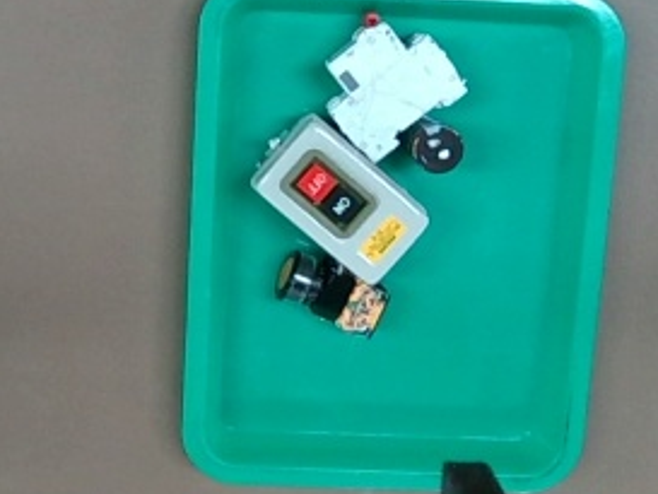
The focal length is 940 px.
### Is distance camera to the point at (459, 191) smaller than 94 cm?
Yep.

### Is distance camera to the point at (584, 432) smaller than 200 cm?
Yep.

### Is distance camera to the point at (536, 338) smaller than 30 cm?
Nope.

